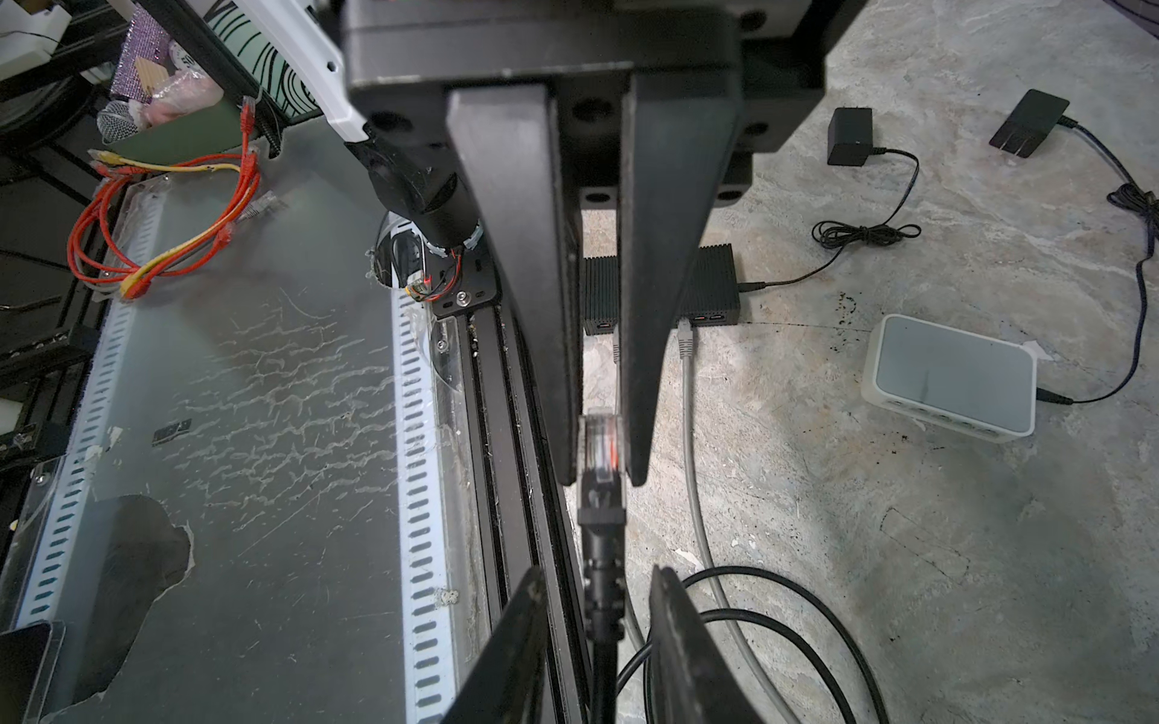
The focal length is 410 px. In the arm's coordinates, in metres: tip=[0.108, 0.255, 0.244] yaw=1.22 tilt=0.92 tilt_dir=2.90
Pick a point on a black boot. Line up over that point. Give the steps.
Black boot: at (602, 520)
Where the gripper would land: (592, 588)
Error right in the picture ≈ 0.004 m
Error up in the picture ≈ 0.012 m
Picture right, in the arm's axes = (cos(yaw), sin(yaw)) = (cos(1.22), sin(1.22)) = (0.344, 0.939)
Picture up, in the arm's axes = (-sin(yaw), cos(yaw)) = (-0.939, 0.344)
Move = error right × picture right + error up × picture up = 0.004 × (0.344, 0.939) + 0.012 × (-0.939, 0.344) = (-0.010, 0.008) m
Goal = tip + move = (0.108, 0.255) + (-0.010, 0.008) = (0.098, 0.263) m
Length of the move = √((-0.010)² + 0.008²) = 0.013 m
Lined up before moving (within 0.02 m)? 0.013 < 0.02, so yes
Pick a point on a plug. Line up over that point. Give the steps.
Plug: at (602, 439)
Where the gripper would land: (592, 588)
Error right in the picture ≈ 0.004 m
Error up in the picture ≈ 0.029 m
Picture right, in the arm's axes = (cos(yaw), sin(yaw)) = (cos(1.22), sin(1.22)) = (0.344, 0.939)
Picture up, in the arm's axes = (-sin(yaw), cos(yaw)) = (-0.939, 0.344)
Move = error right × picture right + error up × picture up = 0.004 × (0.344, 0.939) + 0.029 × (-0.939, 0.344) = (-0.026, 0.014) m
Goal = tip + move = (0.108, 0.255) + (-0.026, 0.014) = (0.082, 0.269) m
Length of the move = √((-0.026)² + 0.014²) = 0.030 m
Lined up before moving (within 0.02 m)? 0.030 ≥ 0.02, so no
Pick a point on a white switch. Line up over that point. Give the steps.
White switch: at (949, 382)
Where the gripper would land: (592, 588)
Error right in the picture ≈ 0.240 m
Error up in the picture ≈ 0.118 m
Picture right, in the arm's axes = (cos(yaw), sin(yaw)) = (cos(1.22), sin(1.22)) = (0.344, 0.939)
Picture up, in the arm's axes = (-sin(yaw), cos(yaw)) = (-0.939, 0.344)
Move = error right × picture right + error up × picture up = 0.240 × (0.344, 0.939) + 0.118 × (-0.939, 0.344) = (-0.028, 0.266) m
Goal = tip + move = (0.108, 0.255) + (-0.028, 0.266) = (0.080, 0.521) m
Length of the move = √((-0.028)² + 0.266²) = 0.267 m
Lined up before moving (within 0.02 m)? 0.267 ≥ 0.02, so no
